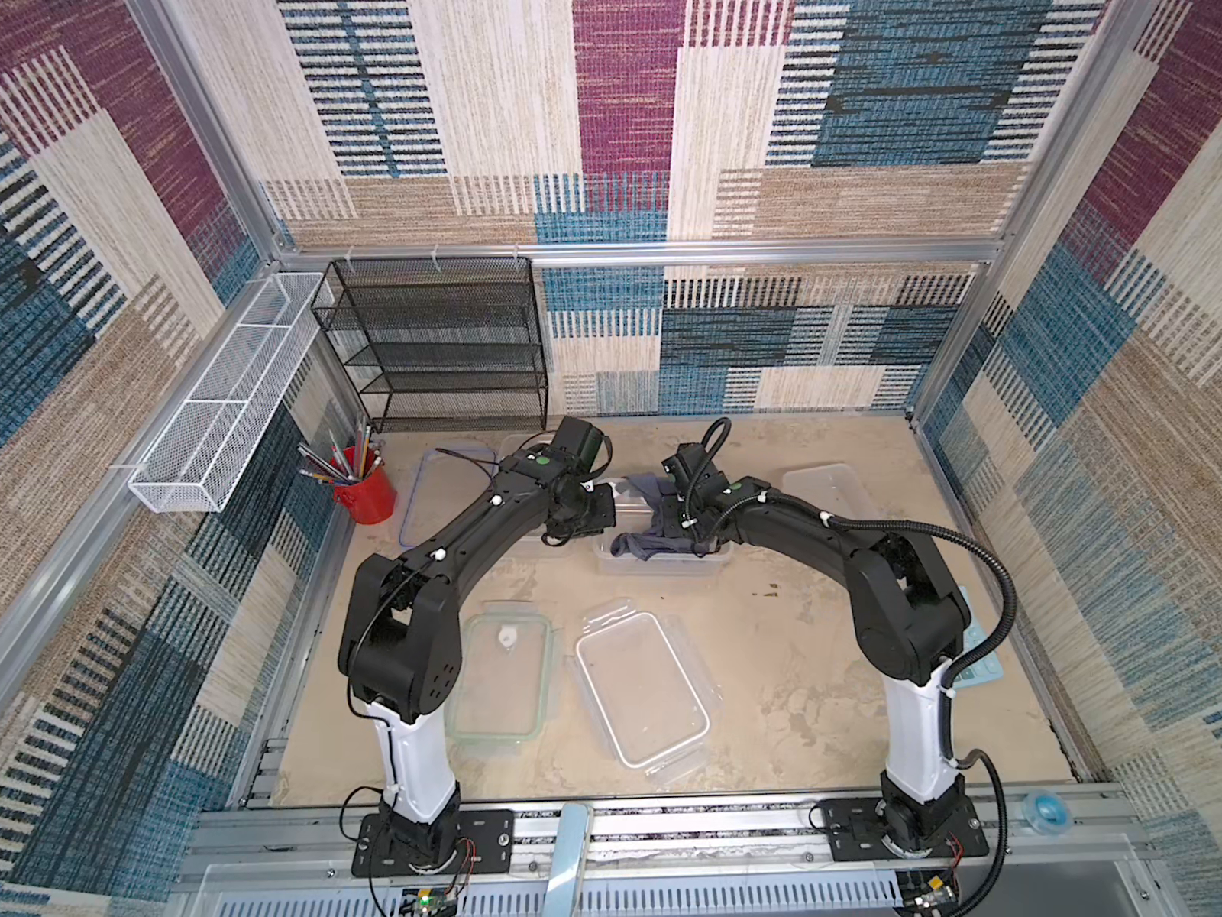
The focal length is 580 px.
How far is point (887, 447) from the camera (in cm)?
118.2
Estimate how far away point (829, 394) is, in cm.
123.7
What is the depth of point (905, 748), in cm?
62.7
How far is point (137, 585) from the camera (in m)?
0.679
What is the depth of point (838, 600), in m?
0.964
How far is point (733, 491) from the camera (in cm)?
73.4
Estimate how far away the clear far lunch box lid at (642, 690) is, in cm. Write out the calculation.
Opposite edges: (573, 661), (711, 720)
Actual size: about 22.3 cm
Size in pixels = sqrt((711 - 573)^2 + (720 - 661)^2) = 150 px
Distance = focal length * actual size / size in pixels = 580 * 22.3 / 150 = 86.2 cm
